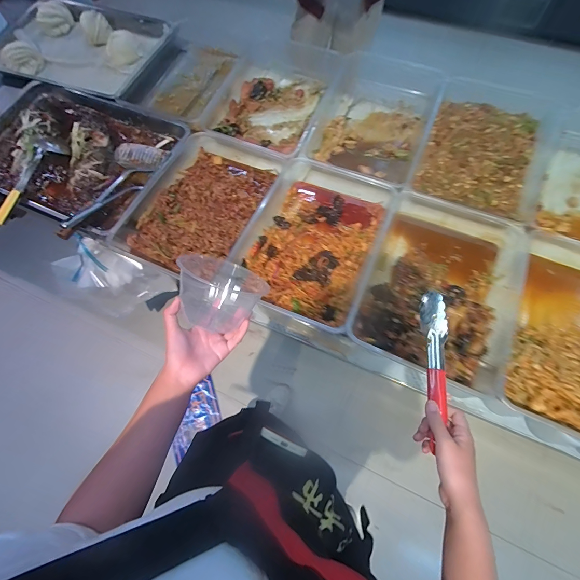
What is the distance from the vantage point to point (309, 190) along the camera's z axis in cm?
84.5

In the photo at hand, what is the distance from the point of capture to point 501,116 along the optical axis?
2.903ft

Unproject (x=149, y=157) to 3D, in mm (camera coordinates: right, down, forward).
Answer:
(-420, -394, 906)

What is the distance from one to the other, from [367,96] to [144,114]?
2.301 feet

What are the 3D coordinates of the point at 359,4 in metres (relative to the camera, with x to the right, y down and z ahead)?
(0.295, -1.209, 1.287)

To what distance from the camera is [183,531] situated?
0.201 metres

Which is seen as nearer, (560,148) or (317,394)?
(560,148)

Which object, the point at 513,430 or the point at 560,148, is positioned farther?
the point at 513,430

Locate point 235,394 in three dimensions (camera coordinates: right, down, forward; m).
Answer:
(-0.259, 0.492, 1.439)

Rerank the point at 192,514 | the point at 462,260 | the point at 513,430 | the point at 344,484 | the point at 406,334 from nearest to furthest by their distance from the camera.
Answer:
1. the point at 192,514
2. the point at 406,334
3. the point at 462,260
4. the point at 513,430
5. the point at 344,484

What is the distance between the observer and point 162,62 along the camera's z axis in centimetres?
107.1

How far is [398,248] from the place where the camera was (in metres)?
0.760

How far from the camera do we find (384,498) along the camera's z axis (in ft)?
4.071

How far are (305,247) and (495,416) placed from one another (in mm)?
1043

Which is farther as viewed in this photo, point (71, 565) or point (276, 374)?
point (276, 374)

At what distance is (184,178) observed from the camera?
0.861 m

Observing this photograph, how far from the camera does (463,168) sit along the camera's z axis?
0.806 meters

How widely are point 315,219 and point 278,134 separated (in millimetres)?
354

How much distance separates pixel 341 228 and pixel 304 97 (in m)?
0.525

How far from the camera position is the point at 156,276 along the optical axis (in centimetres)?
119.6

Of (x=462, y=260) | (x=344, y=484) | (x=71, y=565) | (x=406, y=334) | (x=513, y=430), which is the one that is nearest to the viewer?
(x=71, y=565)

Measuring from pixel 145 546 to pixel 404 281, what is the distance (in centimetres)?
65.1

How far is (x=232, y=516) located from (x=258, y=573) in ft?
0.123
